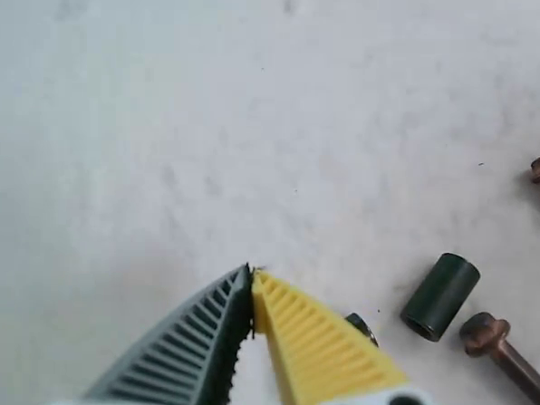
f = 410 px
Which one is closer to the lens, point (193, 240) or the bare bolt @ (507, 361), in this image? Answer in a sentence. Comparing point (193, 240) and the bare bolt @ (507, 361), the smaller distance from the camera belongs to the bare bolt @ (507, 361).
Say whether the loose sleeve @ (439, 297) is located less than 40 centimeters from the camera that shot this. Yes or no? yes
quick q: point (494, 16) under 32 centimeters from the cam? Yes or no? yes
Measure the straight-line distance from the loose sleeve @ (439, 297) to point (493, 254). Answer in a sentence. Point (493, 254) lies at a distance from the loose sleeve @ (439, 297) of about 3.6 centimeters.
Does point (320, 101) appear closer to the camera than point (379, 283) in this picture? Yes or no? no
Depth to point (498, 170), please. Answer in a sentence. Point (498, 170) is at a depth of 19.0 centimeters.
